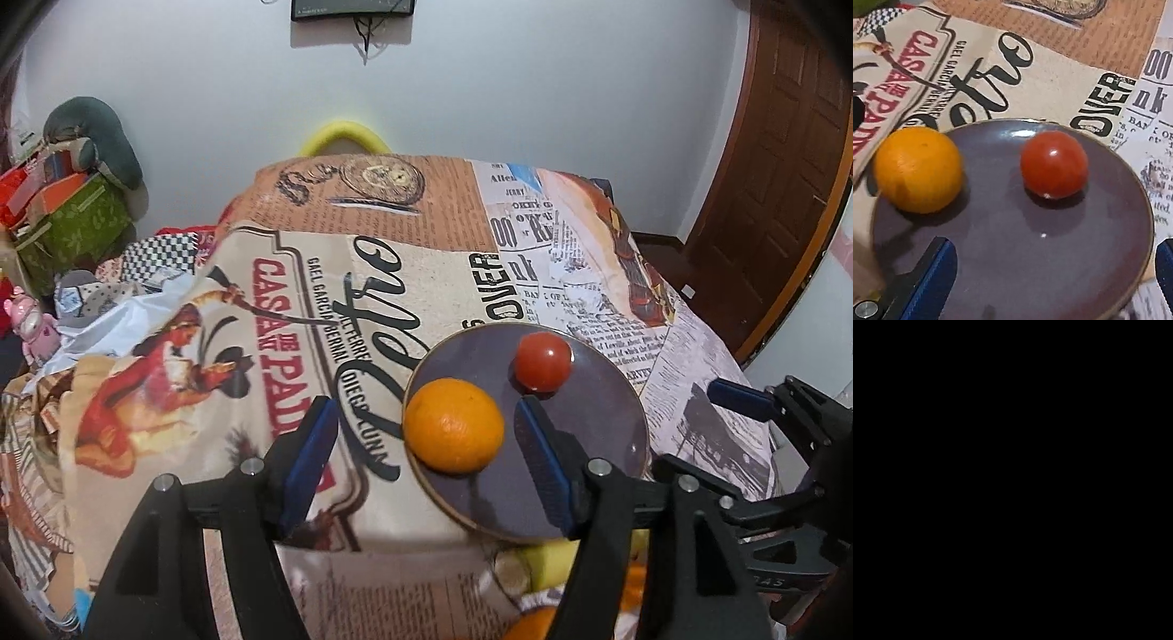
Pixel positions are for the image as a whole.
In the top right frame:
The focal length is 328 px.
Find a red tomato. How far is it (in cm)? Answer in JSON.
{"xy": [1054, 164], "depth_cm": 21.5}
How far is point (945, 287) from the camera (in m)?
0.095
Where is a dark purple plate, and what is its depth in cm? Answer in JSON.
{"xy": [1022, 267], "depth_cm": 20.0}
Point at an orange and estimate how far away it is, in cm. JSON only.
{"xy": [919, 169], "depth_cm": 19.7}
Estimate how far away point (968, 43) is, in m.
0.397
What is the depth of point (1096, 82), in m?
0.374
